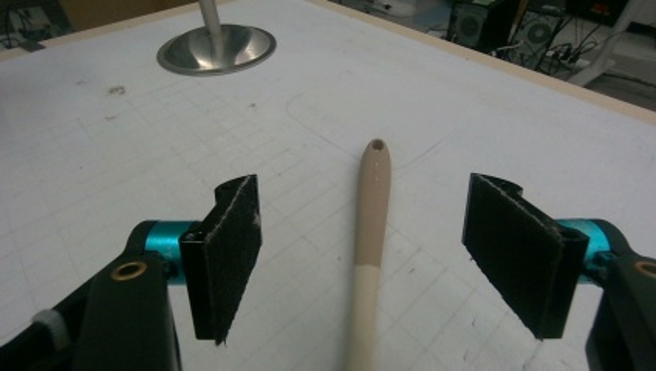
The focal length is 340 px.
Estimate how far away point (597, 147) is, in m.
0.278
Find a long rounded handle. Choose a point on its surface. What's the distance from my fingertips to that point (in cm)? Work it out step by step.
Where the fingertips would meet: pixel (354, 204), depth ~ 11.2 cm
Long rounded handle: pixel (370, 232), depth ~ 21.2 cm
Ahead = object depth - fingertip depth = 21.2 - 11.2 = 10.0 cm
Right of the fingertips ~ 1.8 cm
Down from the fingertips ~ 2.4 cm
Straight-line distance = sqrt(ahead**2 + right**2 + down**2) = sqrt(10.0**2 + 1.8**2 + 2.4**2) = 10.4 cm
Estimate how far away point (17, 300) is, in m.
0.190
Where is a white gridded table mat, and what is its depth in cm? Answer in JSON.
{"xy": [116, 170], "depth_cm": 26.8}
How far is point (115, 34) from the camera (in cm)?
47.2
